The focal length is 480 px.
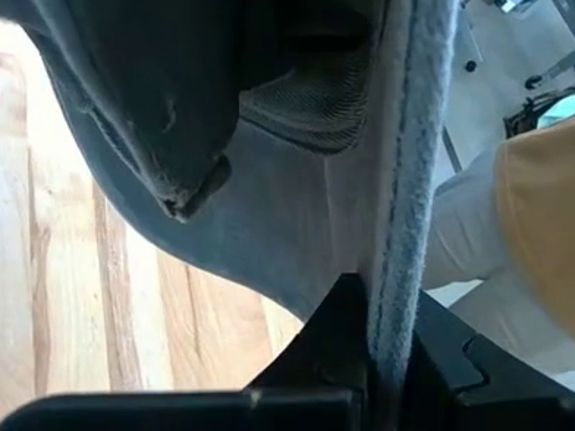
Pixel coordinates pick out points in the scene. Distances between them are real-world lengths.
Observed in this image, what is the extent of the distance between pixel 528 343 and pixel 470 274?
140mm

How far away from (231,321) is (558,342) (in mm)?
552

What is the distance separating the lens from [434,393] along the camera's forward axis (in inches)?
2.51

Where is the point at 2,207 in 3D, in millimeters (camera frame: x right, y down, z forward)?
(-216, -6, 377)

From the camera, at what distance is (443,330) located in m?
0.074

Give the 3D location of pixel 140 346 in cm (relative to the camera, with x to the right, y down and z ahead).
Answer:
(-11.5, 10.3, 38.3)

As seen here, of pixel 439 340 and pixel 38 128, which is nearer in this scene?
pixel 439 340

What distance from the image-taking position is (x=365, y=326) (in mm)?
78

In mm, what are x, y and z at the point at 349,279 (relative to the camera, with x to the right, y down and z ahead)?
(13, 14, 101)

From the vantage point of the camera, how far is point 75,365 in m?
0.355

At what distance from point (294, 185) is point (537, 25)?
383.3 centimetres

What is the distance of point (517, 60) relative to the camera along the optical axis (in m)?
3.339

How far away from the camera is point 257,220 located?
14.7 cm

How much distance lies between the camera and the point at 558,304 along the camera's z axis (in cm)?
68.0

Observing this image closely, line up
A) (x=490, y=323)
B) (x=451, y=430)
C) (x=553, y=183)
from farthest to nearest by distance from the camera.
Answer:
(x=490, y=323), (x=553, y=183), (x=451, y=430)

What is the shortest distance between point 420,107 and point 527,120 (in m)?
3.162

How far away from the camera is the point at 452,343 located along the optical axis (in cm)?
7.0

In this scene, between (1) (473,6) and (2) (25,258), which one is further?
(1) (473,6)

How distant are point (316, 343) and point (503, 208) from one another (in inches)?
27.73

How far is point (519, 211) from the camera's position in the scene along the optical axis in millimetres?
677

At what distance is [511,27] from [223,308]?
3.763 meters

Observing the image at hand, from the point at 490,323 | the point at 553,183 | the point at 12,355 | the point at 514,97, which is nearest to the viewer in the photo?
the point at 12,355
